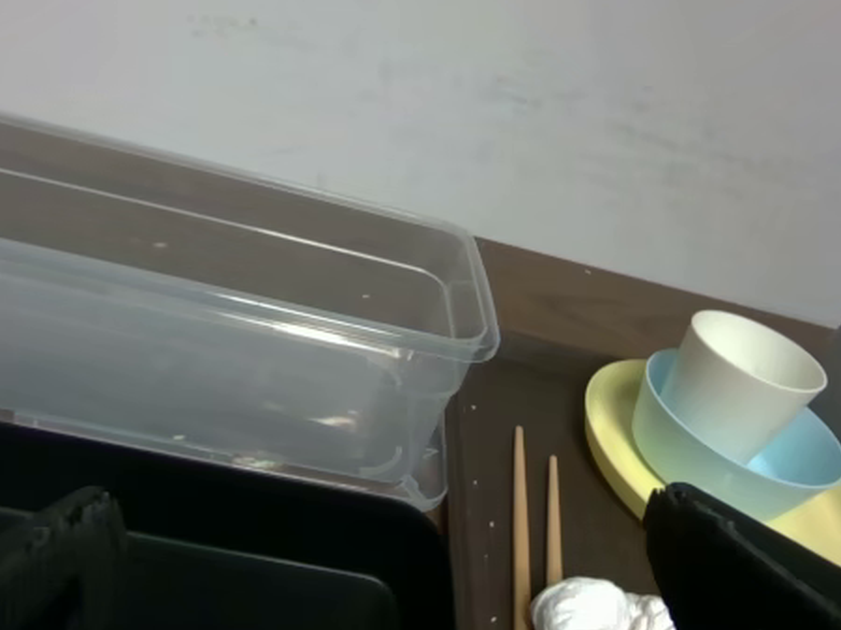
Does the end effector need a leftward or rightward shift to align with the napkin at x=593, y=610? Right
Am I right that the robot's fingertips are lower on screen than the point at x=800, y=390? Yes
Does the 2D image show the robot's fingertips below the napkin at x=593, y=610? No
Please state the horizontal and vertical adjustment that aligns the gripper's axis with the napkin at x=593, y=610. Right: 8.6 centimetres, down: 14.5 centimetres
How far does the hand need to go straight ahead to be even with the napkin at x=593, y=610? ~9.3 centimetres
